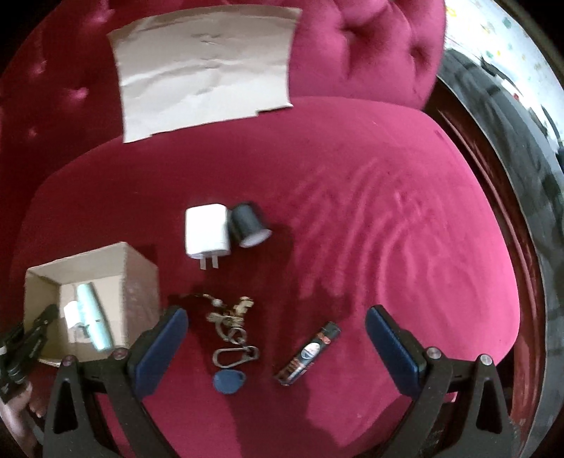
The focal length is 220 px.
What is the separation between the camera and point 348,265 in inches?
8.88

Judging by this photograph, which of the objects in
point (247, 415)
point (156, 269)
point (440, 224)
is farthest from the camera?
point (440, 224)

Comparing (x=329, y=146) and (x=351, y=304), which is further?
(x=329, y=146)

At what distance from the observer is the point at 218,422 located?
15.9 centimetres

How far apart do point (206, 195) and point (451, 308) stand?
35.1 centimetres

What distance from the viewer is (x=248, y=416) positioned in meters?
0.16

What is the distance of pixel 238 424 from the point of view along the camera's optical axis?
0.16 m

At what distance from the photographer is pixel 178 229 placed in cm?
23.3

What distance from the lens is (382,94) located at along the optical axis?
355 mm

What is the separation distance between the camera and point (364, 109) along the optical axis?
0.34 m

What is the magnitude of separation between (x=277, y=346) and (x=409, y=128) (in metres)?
0.44

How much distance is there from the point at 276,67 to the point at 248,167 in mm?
221

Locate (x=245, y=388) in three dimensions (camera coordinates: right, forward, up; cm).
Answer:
(-3.3, 17.6, -14.2)

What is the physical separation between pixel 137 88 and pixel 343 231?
0.41 m

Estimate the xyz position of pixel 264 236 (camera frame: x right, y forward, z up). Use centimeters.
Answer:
(-1.4, 21.9, 0.8)

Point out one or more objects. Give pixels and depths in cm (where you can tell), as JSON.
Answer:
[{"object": "white charger", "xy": [206, 233], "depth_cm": 20.7}, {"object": "dark grey cap", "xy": [249, 226], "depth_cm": 20.1}, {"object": "dark floor", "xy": [511, 148]}, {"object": "dark battery", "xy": [308, 354], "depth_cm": 18.3}, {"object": "blue fob", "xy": [229, 382], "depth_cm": 17.4}, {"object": "box", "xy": [138, 278], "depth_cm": 16.7}]

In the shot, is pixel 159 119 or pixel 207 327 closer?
pixel 207 327

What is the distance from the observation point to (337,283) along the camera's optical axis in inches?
8.60
